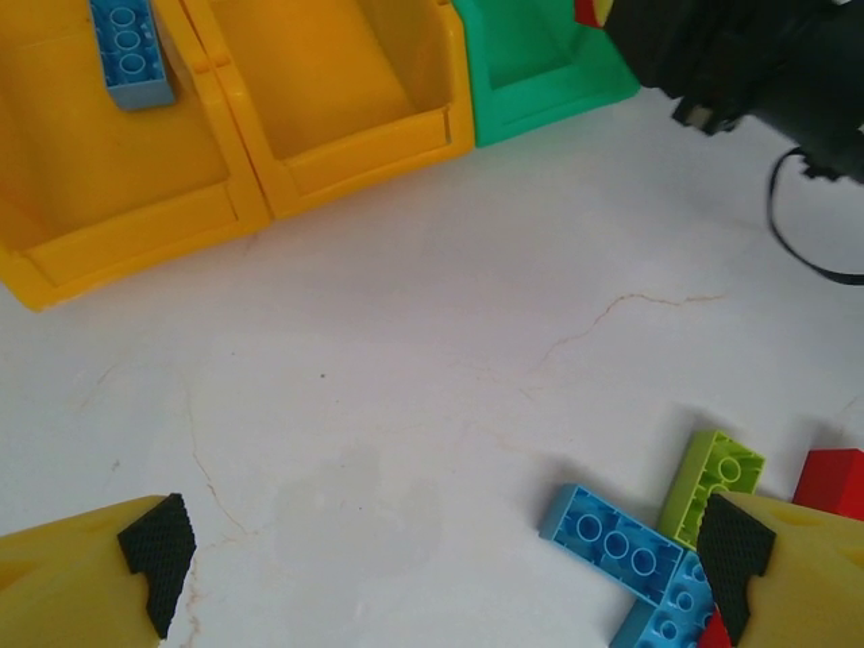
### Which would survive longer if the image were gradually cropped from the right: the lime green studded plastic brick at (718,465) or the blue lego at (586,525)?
the blue lego

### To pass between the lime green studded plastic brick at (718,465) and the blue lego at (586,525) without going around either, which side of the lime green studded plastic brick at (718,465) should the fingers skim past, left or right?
left

